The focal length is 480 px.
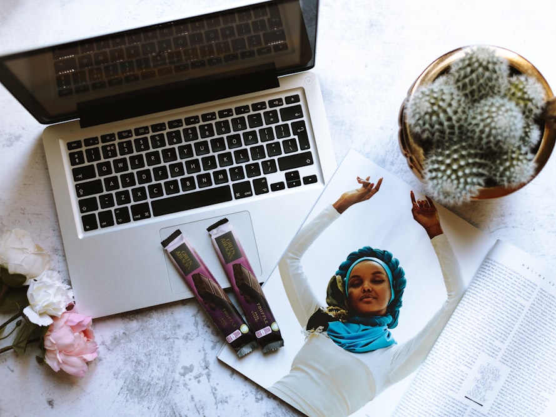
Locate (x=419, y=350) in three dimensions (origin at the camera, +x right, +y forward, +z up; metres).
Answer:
(0.20, 0.66, -0.20)

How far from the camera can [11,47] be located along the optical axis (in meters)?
0.72

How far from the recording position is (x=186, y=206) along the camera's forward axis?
2.21ft

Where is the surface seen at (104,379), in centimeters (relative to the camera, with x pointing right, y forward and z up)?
(-25, 69, -25)

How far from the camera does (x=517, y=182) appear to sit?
52 centimetres

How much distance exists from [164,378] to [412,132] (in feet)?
1.57

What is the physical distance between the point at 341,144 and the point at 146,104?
0.93ft

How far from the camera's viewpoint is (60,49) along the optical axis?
0.55m

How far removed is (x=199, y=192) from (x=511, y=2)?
1.76 feet

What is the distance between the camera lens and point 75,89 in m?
0.63

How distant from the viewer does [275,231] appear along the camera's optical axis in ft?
2.21

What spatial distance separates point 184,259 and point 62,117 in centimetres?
27

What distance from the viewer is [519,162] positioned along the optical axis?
1.65 feet

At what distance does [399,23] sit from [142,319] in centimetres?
58

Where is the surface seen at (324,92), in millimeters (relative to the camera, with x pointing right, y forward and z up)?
(68, 704, 170)

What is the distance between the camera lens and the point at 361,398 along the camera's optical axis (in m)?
0.66

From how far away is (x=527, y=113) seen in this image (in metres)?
0.50

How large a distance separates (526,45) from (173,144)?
54 centimetres
